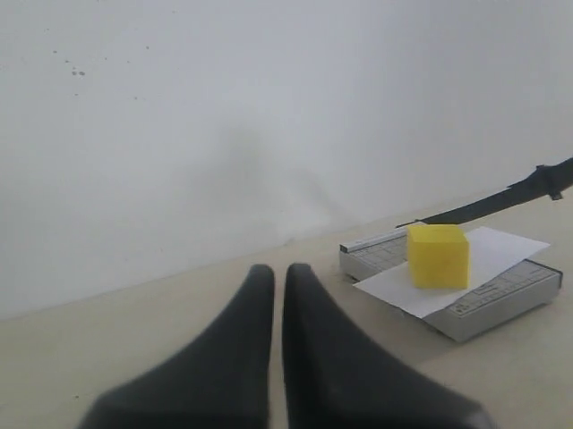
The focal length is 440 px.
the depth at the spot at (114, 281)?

Roughly 663 mm

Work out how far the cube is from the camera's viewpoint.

Roughly 521 mm

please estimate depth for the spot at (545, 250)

Roughly 689 mm

